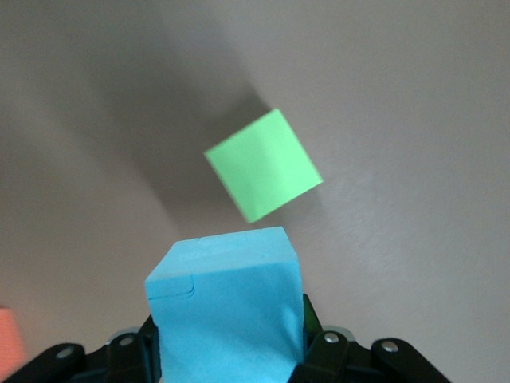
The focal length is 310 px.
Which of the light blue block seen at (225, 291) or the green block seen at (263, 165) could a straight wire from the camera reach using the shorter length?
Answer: the light blue block
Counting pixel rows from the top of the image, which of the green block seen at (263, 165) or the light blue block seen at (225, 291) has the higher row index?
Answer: the light blue block
